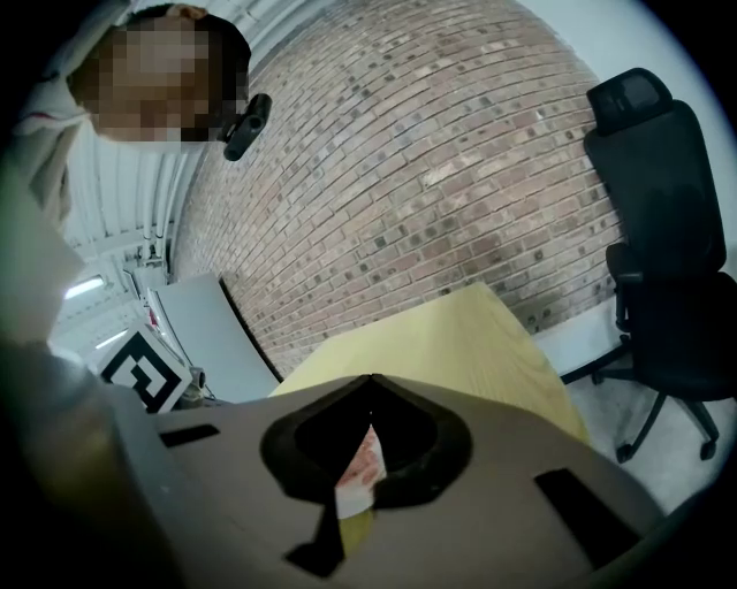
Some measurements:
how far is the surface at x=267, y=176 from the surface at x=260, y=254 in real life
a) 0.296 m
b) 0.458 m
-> b
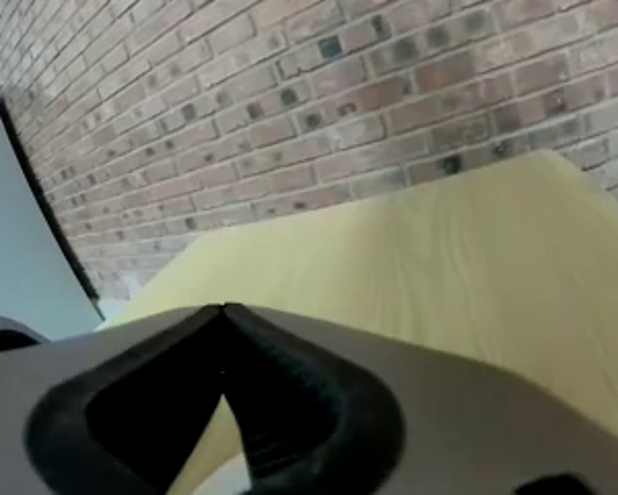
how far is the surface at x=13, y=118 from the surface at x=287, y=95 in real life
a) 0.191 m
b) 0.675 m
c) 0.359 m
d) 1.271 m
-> d
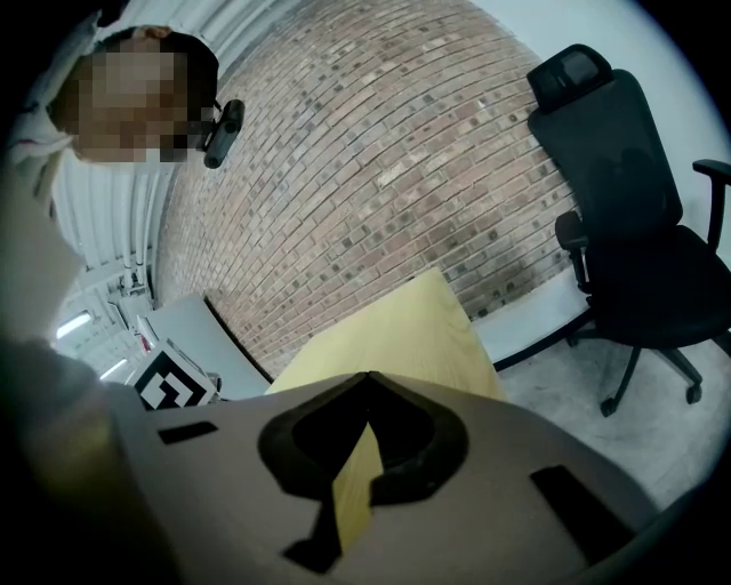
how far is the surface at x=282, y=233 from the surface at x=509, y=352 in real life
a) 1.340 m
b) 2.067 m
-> a
